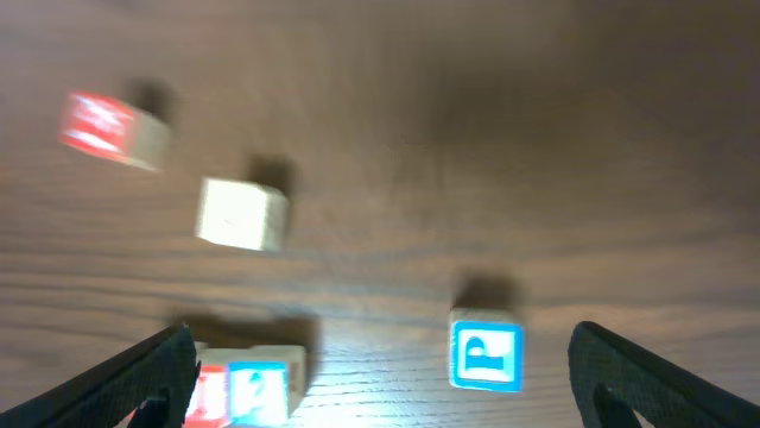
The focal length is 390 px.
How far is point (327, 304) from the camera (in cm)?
22.1
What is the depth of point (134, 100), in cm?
25.1
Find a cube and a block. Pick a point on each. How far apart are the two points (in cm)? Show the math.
Cube: at (109, 130), depth: about 21.6 cm
Block: at (244, 207), depth: about 20.1 cm
Gap in the image plane: about 9.2 cm
Depth gap = 21.6 - 20.1 = 1.5 cm
Total distance = sqrt(gap in the image plane^2 + depth gap^2) = sqrt(9.2^2 + 1.5^2) = 9.3 cm
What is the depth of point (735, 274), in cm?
19.3
